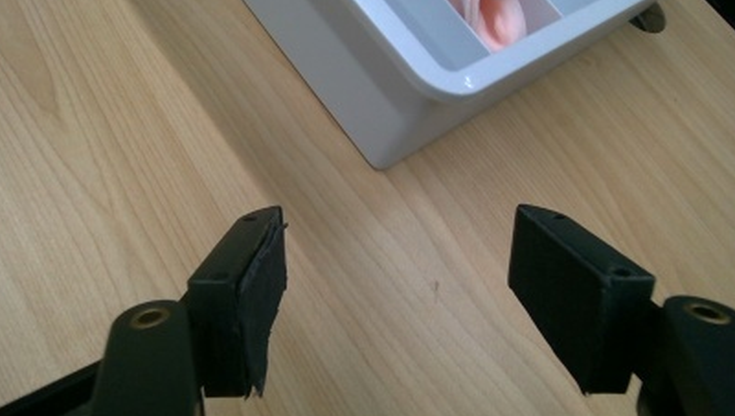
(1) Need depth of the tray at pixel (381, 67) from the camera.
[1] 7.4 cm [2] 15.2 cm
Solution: 2
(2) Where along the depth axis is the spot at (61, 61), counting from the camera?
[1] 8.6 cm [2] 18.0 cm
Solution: 2
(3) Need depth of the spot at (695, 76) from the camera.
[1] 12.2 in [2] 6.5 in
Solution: 1
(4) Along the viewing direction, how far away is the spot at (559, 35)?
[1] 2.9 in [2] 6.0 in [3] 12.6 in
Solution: 2
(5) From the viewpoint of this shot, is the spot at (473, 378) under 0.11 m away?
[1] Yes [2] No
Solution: 2
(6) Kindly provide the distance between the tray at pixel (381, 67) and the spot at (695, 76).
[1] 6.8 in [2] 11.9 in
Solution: 2
